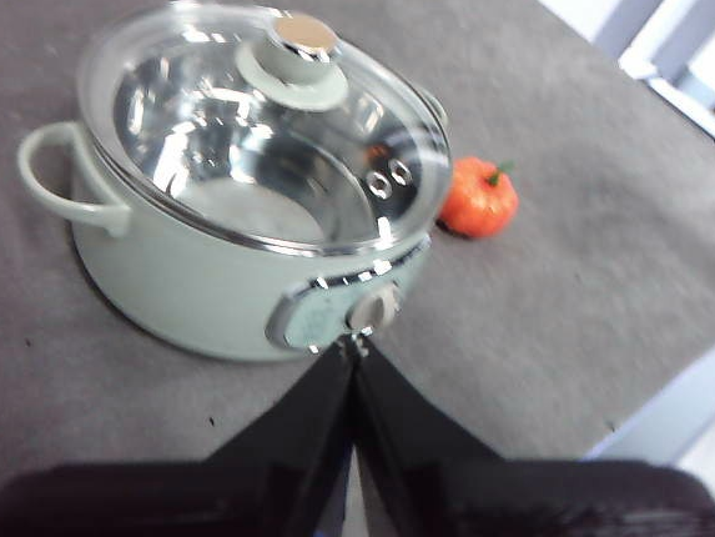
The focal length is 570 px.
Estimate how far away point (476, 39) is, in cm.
88.3
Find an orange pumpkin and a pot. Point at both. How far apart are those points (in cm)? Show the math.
Orange pumpkin: at (481, 206), depth ≈ 52.5 cm
Pot: at (261, 175), depth ≈ 49.5 cm
Difference across the image ≈ 20.0 cm
Depth difference = 52.5 - 49.5 = 3.0 cm
Straight-line distance = √(difference across the image² + depth difference²) = √(20.0² + 3.0²) = 20.2 cm
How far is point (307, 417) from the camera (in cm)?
9.1
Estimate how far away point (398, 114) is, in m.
0.44
